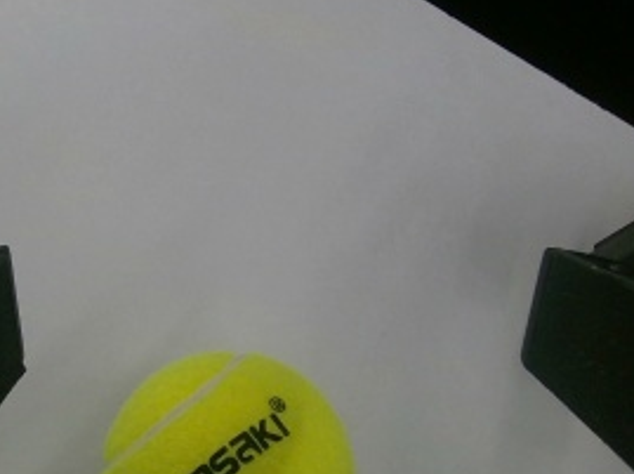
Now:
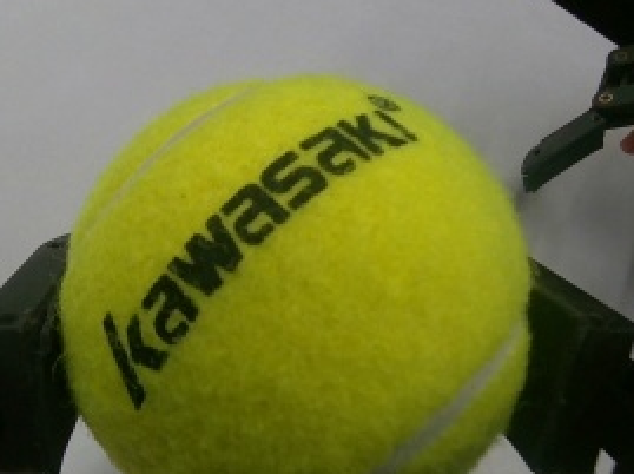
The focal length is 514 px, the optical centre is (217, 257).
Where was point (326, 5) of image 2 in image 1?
[334, 98]
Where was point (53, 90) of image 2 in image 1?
[24, 202]
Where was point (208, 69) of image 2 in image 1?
[205, 172]
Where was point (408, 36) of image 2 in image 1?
[425, 129]
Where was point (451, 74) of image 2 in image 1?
[474, 169]
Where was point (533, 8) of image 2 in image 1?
[552, 96]
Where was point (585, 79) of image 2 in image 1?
[617, 169]
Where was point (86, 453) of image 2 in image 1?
out of view
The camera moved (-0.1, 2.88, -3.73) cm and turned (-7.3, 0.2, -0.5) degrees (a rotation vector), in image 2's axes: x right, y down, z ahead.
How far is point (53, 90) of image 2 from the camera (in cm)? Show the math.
Match in image 1: (24, 202)
Lens distortion: small
Corrected for the turn = (24, 202) rotated by (7.3, -0.2, 0.5) degrees = (18, 133)
Disparity in y = 133 - 90 = 43 px
Pixels from centre = 133 - 257 = -124 px
Depth = (focal length * move down - pixels from centre * move ahead) / disparity = (514 * 2.88 - (-124) * (-3.73)) / 43 = (1480.32 - 462.52) / 43 = 1017.8 / 43 = 23.7 cm
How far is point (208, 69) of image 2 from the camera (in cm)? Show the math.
Match in image 1: (205, 172)
Lens distortion: small
Corrected for the turn = (205, 172) rotated by (7.3, -0.2, 0.5) degrees = (204, 103)
Disparity in y = 103 - 69 = 34 px
Pixels from centre = 103 - 257 = -154 px
Depth = (focal length * move down - pixels from centre * move ahead) / disparity = (514 * 2.88 - (-154) * (-3.73)) / 34 = (1480.32 - 574.42) / 34 = 905.9 / 34 = 26.6 cm
